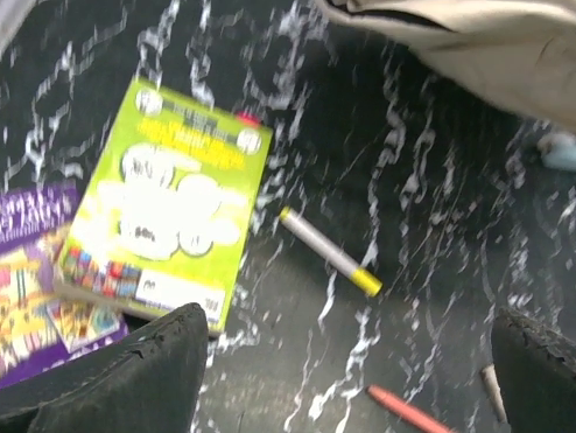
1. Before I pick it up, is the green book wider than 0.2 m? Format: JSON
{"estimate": false}
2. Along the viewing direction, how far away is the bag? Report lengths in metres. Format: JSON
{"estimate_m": 0.358}
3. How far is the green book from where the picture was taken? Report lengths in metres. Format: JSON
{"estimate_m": 0.402}
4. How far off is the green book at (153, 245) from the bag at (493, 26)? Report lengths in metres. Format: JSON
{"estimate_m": 0.307}
